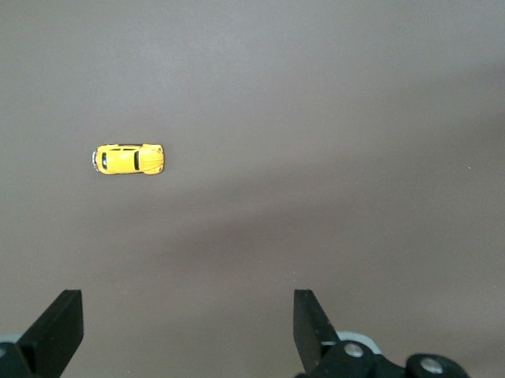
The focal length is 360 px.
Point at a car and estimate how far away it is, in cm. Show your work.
Location: (129, 159)
Opposite edges: (92, 159), (164, 159)
Apparent size = 164 - 92 = 72 px
Physical size: about 11.1 cm
Depth = focal length * physical size / apparent size = 360 * 11.1 / 72 = 55.5 cm
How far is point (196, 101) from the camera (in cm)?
57.1
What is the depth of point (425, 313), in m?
0.63
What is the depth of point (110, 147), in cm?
55.6
